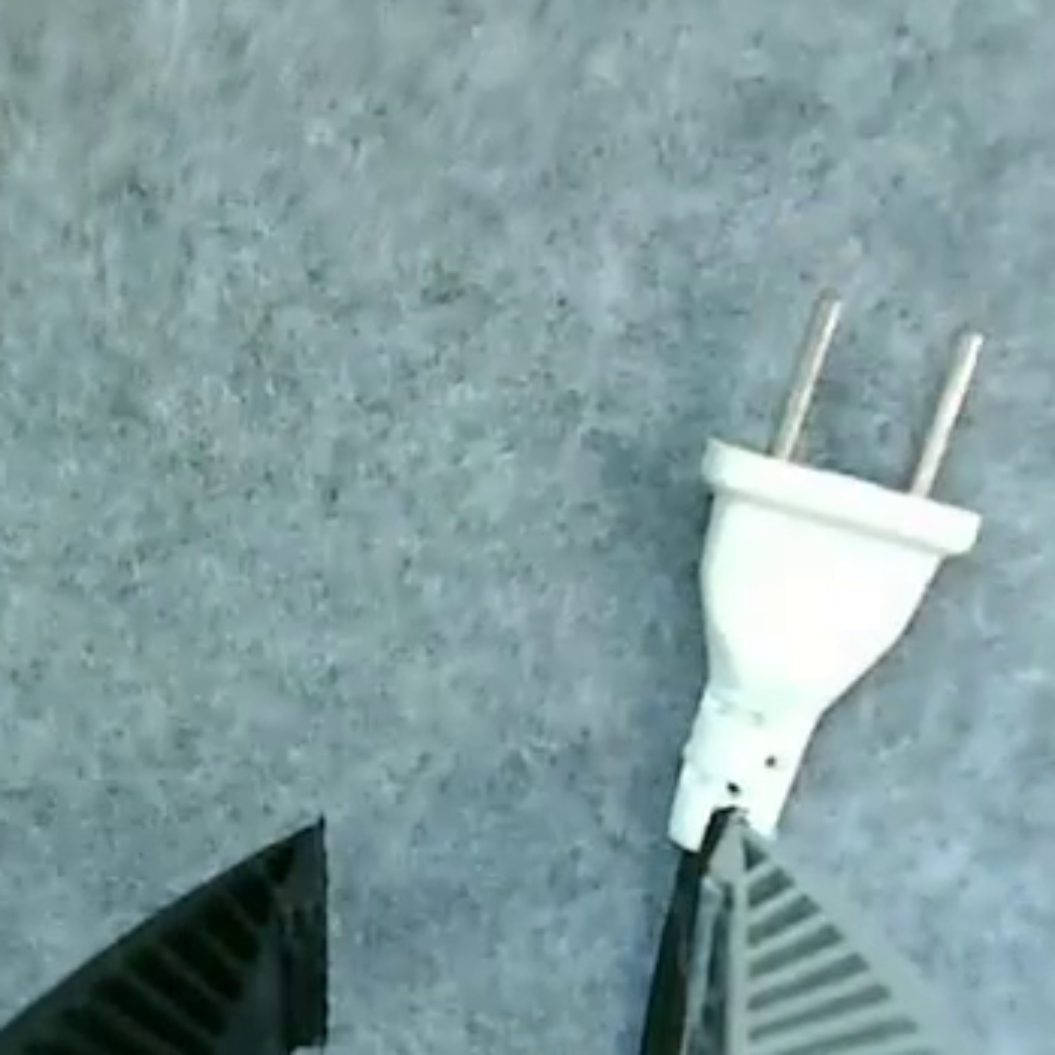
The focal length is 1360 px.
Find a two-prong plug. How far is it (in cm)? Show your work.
Location: (805, 594)
Edge pixels: (698, 571), (927, 592)
Span in pixels = √((927 − 698)² + (592 − 571)²) = 230 px
Actual span ≈ 2.0 cm
Depth = focal length × actual span ÷ span in pixels = 1360 × 2.0 ÷ 230 = 11.8 cm
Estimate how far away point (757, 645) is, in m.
0.12
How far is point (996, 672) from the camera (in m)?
0.13
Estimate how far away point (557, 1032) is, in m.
0.14
